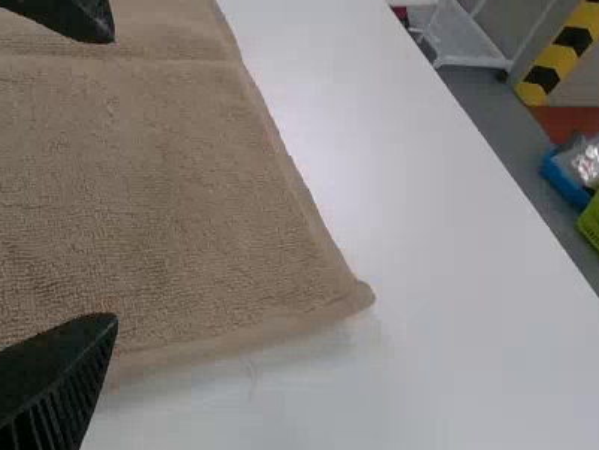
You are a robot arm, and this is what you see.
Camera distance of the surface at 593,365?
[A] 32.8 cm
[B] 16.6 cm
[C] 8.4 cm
A
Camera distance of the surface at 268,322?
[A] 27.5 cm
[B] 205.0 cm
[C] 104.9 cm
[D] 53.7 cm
A
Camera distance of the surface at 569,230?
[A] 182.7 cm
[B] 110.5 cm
A
